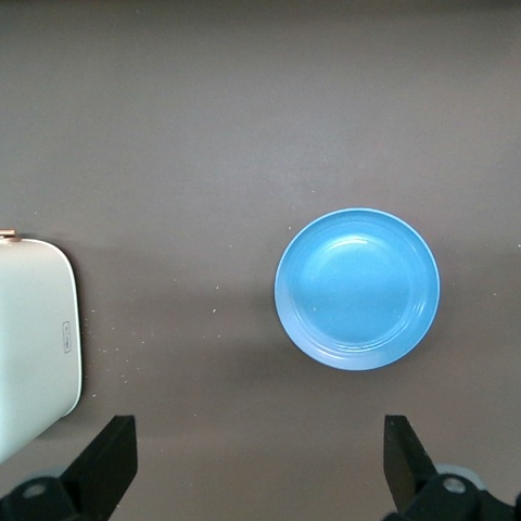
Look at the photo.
What is the lateral distance, with direction, from the gripper tips to the blue plate at x=357, y=274? Use a full sentence.
Answer: The lateral move that lines the hand up with the blue plate at x=357, y=274 is 3.8 inches right.
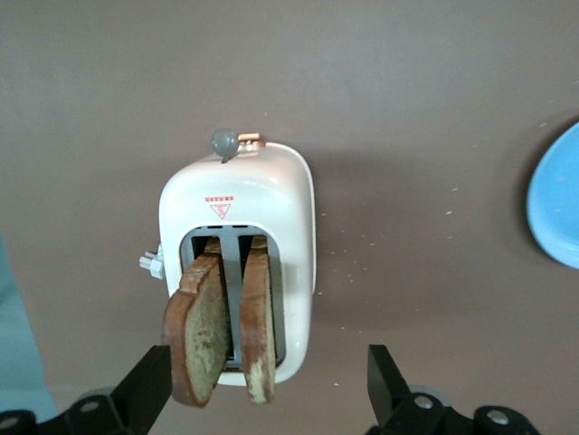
What is the lateral distance, with direction, from the gripper tips to the slice at x=256, y=317? Use a full sentence.
Answer: The lateral move that lines the hand up with the slice at x=256, y=317 is 0.6 inches left.
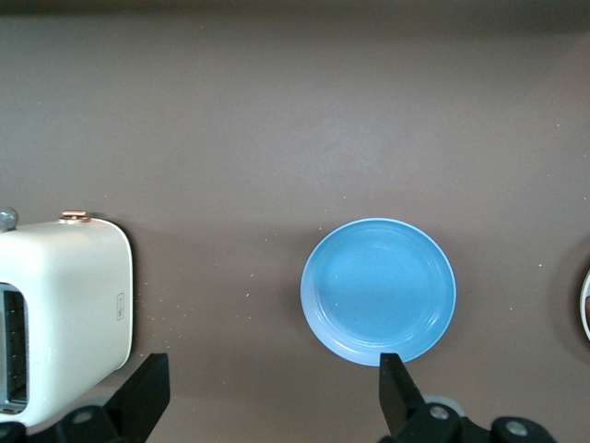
What is the lateral distance, with direction, from the gripper tips to the white toaster at x=66, y=274? Use a full sentence.
Answer: The lateral move that lines the hand up with the white toaster at x=66, y=274 is 9.9 inches left.
